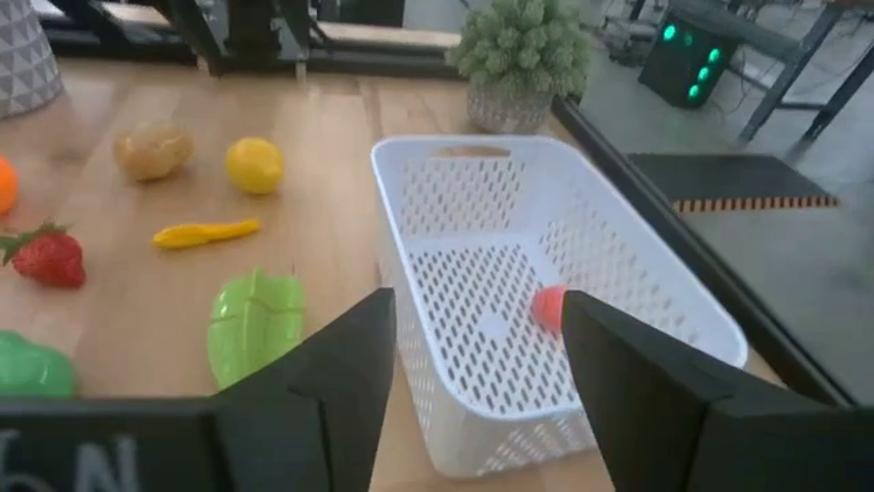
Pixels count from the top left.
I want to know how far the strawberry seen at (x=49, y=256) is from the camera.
Around 25.4 centimetres
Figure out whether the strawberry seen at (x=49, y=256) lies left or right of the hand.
Left
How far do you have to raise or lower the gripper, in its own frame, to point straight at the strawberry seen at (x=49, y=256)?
4.0 centimetres down
